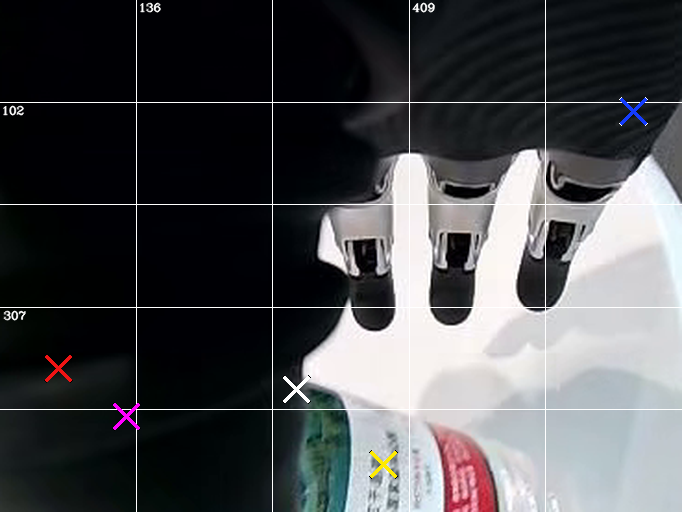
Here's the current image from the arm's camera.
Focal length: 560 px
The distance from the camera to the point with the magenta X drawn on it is 5.3 centimetres.
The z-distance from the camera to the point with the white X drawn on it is 6.6 centimetres.
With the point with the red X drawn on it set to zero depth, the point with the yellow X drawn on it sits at 7.4 centimetres.
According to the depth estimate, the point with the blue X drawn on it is 7.1 centimetres from the camera.
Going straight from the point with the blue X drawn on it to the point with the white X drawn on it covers 5.5 centimetres.
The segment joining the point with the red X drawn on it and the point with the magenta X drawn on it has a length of 0.7 centimetres.
